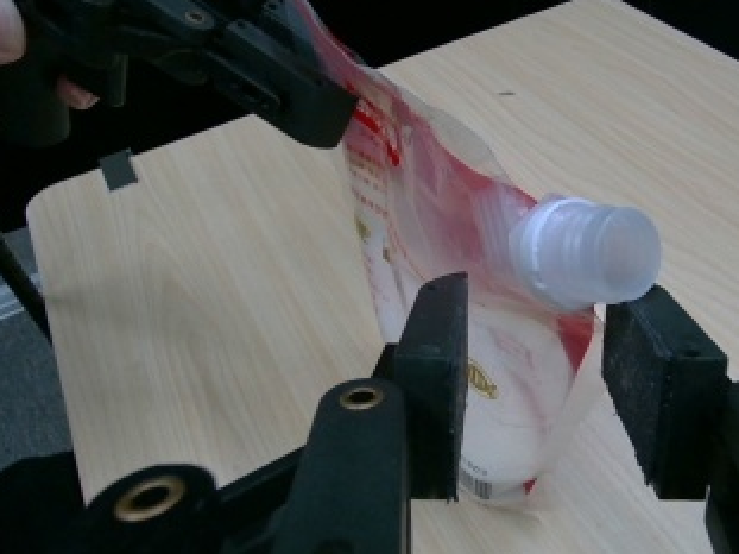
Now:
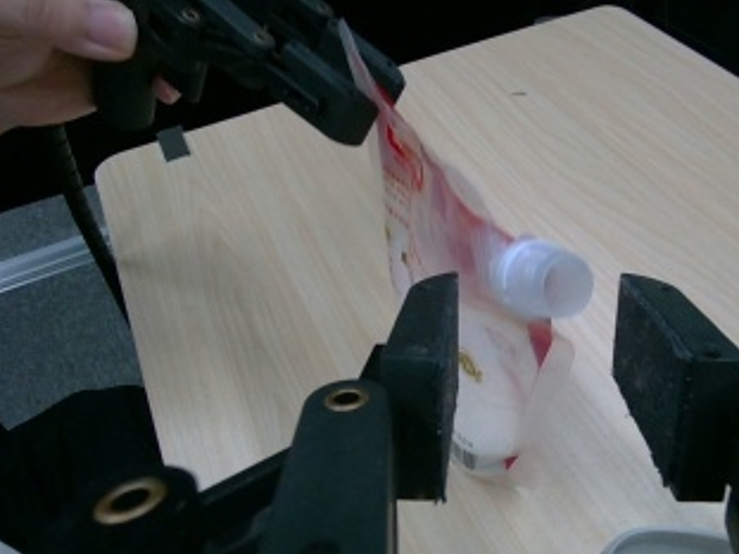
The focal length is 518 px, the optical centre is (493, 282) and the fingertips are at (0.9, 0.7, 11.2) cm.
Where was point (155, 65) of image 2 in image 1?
[56, 62]
